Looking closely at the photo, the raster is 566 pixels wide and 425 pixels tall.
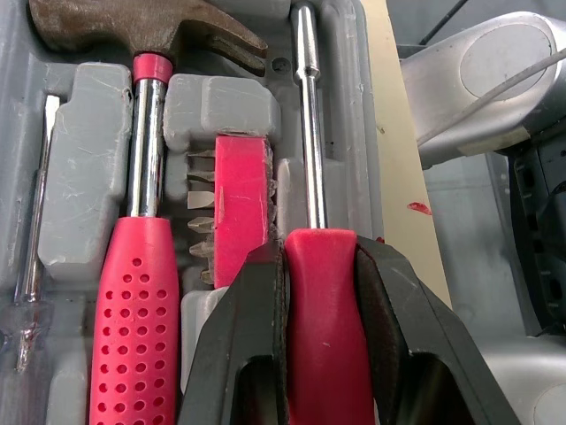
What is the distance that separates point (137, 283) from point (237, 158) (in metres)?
0.045

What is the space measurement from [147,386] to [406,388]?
0.065 meters

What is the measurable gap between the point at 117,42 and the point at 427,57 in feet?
0.809

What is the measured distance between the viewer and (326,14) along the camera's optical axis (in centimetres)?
12.1

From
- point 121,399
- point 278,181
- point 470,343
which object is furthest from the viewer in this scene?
point 278,181

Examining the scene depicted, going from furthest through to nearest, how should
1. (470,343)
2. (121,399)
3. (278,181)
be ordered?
(278,181), (121,399), (470,343)

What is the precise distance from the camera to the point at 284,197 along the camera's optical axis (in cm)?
10.8

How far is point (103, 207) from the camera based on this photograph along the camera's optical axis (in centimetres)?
9.6

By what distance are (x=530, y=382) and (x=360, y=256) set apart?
0.209 m

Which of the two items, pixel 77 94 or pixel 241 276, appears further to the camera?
pixel 77 94

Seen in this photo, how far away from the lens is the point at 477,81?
25.2cm

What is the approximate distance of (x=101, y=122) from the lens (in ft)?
0.332

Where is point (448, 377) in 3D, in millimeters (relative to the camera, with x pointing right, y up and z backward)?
(27, -27, -58)

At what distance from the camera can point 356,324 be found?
0.266ft

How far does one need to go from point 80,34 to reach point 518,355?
0.292m

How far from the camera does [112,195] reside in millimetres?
98

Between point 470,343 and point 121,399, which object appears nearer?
point 470,343

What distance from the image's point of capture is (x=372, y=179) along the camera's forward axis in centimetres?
10.7

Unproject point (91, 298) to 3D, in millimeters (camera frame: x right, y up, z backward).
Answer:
(-53, -23, -97)

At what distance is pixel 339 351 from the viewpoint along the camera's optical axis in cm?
7.9

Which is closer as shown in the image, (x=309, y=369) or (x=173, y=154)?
(x=309, y=369)

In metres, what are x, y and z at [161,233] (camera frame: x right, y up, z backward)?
(-0.034, -0.005, -0.097)
